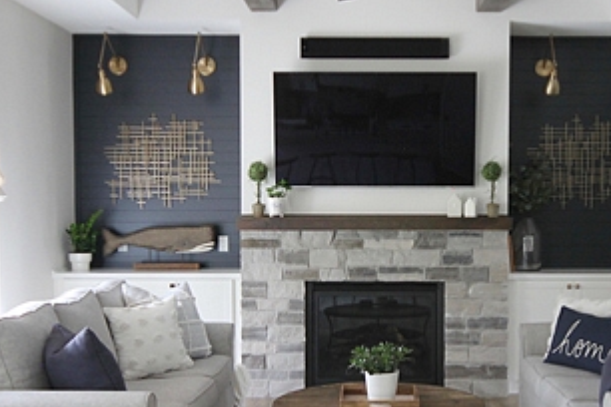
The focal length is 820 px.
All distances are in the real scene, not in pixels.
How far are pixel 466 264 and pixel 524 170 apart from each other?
2.99ft

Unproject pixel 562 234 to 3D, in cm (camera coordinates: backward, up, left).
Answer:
(-619, -24, -198)

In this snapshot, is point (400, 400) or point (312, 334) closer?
point (400, 400)

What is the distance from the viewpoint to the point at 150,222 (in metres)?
6.44

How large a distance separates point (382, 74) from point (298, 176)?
0.93 m

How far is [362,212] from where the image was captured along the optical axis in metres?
5.84

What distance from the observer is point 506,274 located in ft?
18.5

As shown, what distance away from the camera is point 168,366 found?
13.9 ft

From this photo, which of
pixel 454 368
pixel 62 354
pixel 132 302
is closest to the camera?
pixel 62 354

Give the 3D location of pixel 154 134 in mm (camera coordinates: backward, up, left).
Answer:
(-6433, 526, 1149)

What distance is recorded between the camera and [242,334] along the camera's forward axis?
19.0 feet

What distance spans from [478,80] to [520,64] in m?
0.65

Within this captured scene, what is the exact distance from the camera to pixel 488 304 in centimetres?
567

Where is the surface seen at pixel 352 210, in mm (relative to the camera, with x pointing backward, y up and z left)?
(-5848, -52, -341)

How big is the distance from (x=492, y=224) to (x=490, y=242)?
0.13m

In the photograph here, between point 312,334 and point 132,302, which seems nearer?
point 132,302

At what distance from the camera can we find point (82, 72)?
646cm

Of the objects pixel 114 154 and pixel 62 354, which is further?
pixel 114 154

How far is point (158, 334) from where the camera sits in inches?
168

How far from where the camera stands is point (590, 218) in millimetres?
6174

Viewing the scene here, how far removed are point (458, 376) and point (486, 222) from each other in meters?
1.10

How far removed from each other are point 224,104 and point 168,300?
2.34 m

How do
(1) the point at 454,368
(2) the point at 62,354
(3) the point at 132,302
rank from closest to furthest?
(2) the point at 62,354 < (3) the point at 132,302 < (1) the point at 454,368
